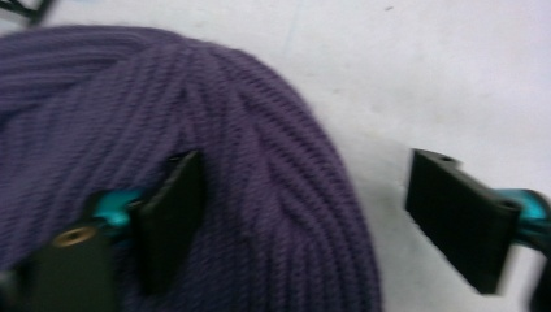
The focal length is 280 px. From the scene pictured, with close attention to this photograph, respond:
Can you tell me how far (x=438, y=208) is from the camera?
76mm

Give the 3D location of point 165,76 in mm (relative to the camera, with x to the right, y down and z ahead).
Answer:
(-36, -26, 94)

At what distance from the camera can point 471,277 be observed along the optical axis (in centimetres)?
6.7

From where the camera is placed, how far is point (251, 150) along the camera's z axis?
9.0 cm

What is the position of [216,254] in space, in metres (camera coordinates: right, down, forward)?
(-0.018, 0.030, 0.086)

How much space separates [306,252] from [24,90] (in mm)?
104

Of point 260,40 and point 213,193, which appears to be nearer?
point 213,193

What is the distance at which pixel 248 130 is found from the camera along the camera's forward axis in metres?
0.09

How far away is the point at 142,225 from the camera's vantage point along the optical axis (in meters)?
0.06

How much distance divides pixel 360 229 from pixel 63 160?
95 mm

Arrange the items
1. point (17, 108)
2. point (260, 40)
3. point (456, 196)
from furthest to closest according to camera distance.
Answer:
1. point (260, 40)
2. point (17, 108)
3. point (456, 196)

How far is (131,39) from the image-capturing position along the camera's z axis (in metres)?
0.10

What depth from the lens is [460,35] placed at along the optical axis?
122 millimetres

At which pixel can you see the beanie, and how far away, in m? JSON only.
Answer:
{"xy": [228, 161], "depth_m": 0.090}

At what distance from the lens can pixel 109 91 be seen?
9.2 cm

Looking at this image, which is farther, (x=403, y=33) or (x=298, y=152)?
(x=403, y=33)

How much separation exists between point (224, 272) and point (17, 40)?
103mm
